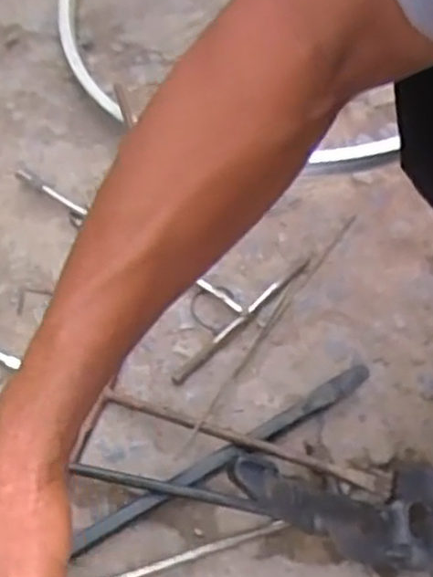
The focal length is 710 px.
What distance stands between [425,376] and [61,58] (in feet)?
1.701

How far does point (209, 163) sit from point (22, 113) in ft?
1.680

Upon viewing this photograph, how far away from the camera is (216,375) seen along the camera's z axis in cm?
61.7

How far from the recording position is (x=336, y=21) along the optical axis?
307 millimetres

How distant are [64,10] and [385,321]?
517 mm

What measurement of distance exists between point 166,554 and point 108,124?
459 millimetres

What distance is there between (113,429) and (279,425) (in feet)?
0.448

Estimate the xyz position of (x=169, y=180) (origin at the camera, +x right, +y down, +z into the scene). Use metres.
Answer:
(-0.022, -0.048, 0.318)

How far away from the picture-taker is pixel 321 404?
0.593 m

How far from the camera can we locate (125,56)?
2.676 feet

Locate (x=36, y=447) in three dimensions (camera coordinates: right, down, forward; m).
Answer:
(-0.086, 0.076, 0.324)

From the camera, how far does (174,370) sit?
0.619m

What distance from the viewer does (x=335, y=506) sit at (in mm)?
523

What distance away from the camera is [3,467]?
32.4cm

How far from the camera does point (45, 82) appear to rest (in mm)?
783

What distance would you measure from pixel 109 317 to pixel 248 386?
1.002ft

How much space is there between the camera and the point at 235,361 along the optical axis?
0.627 m

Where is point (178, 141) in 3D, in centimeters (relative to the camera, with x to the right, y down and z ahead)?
(-1.8, -6.6, 31.8)
